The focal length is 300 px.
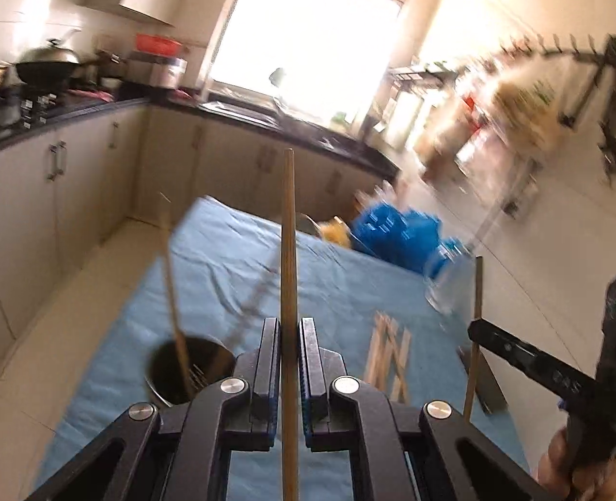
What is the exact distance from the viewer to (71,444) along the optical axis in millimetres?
165

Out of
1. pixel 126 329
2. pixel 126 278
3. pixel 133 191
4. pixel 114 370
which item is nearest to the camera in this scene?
pixel 114 370

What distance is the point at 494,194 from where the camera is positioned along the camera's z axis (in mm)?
792

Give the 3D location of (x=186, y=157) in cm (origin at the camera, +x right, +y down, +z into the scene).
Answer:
(-67.1, -52.2, 150.8)

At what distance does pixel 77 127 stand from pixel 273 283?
97.4cm

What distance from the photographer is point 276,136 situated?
4.860ft

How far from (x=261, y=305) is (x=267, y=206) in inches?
50.15

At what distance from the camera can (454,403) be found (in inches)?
16.76

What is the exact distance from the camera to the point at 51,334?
81.7 cm

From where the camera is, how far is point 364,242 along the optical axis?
1.035 meters

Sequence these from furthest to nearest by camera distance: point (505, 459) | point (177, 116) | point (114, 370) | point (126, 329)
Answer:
point (177, 116) > point (126, 329) > point (114, 370) > point (505, 459)

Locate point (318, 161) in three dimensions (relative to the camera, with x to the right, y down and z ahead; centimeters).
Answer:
(6.1, -48.1, 156.1)

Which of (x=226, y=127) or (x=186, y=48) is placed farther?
(x=186, y=48)

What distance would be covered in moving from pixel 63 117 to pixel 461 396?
133.9 cm

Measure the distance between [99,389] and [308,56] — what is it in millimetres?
2200

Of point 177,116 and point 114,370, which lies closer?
point 114,370

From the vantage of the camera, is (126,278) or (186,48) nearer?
(126,278)

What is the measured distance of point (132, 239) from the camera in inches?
59.12

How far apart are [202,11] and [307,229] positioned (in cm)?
180.7

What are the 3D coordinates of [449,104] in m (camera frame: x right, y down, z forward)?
(0.617, -0.621, 1.066)

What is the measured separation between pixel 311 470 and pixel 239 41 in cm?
232.6

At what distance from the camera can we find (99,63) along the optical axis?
0.755m

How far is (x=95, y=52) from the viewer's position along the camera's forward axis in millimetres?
1154
